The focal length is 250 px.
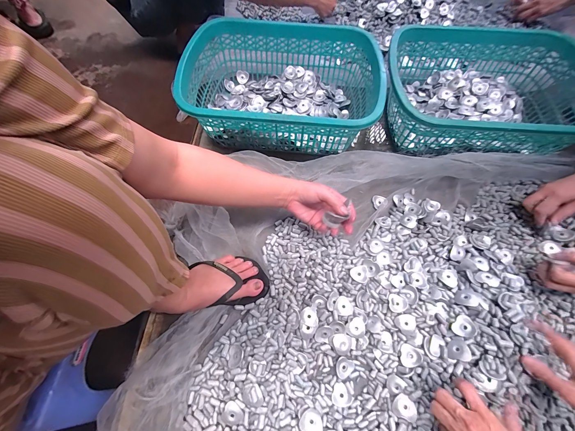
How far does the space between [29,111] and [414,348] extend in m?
0.573

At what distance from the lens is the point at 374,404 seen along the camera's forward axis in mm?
415

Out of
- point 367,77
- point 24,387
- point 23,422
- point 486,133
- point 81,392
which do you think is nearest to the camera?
point 24,387

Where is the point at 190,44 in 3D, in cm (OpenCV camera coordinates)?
(-22.9, -40.2, 58.9)

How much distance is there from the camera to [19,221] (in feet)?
0.459

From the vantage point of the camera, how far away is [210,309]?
49.0 centimetres

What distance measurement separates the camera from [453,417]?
33.8 centimetres

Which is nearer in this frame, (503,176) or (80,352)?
(80,352)

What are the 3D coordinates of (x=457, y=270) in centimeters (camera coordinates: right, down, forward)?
(34.4, 11.2, 50.9)

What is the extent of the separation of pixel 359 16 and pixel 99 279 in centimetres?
104.0

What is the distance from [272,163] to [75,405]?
0.555 meters

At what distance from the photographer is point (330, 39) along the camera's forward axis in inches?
25.83

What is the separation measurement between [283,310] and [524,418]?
0.413m

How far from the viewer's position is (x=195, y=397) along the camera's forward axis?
0.422 meters

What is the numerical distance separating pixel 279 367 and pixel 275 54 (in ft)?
2.485

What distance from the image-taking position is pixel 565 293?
47.5cm

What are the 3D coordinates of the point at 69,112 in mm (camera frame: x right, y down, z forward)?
(-166, -78, 190)

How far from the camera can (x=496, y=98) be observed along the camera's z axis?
2.047ft

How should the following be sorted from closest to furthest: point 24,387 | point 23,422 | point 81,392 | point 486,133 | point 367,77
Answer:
point 24,387
point 23,422
point 81,392
point 486,133
point 367,77

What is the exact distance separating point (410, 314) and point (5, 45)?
591mm

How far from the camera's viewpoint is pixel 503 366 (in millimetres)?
389

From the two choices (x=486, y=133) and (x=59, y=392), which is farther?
(x=486, y=133)

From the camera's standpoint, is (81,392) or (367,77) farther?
(367,77)
